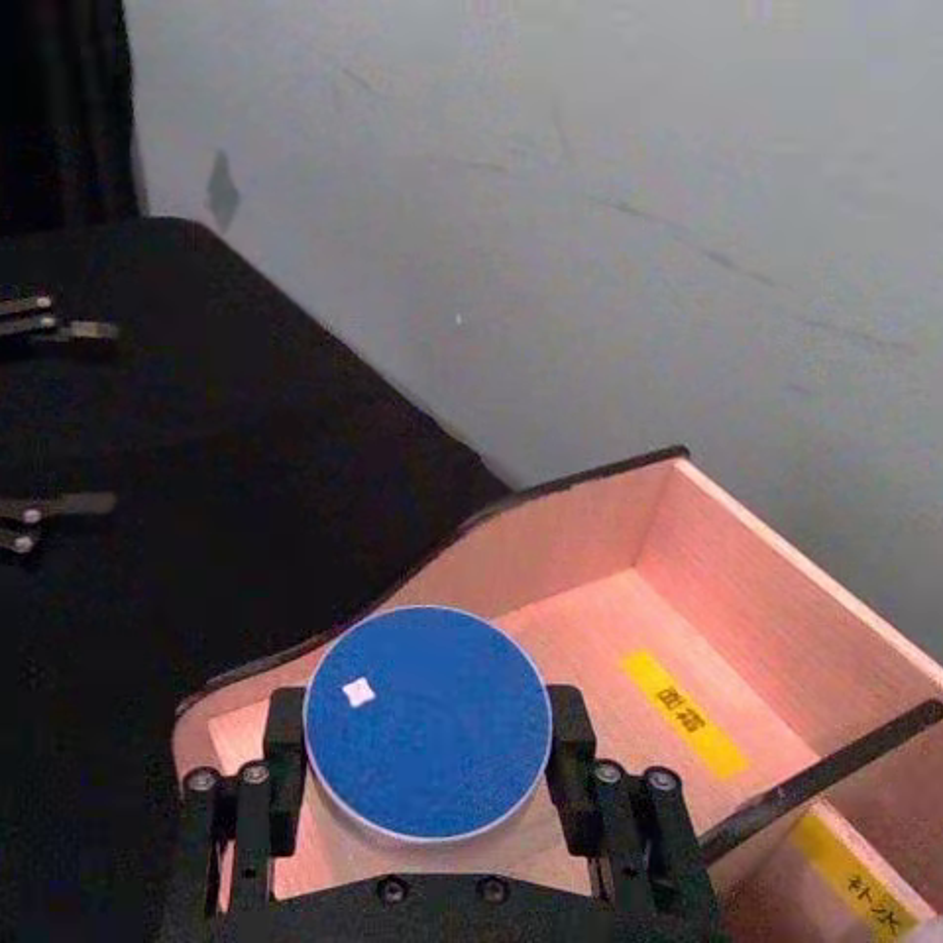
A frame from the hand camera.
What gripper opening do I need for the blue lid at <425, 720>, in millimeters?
47
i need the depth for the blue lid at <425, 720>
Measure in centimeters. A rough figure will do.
15
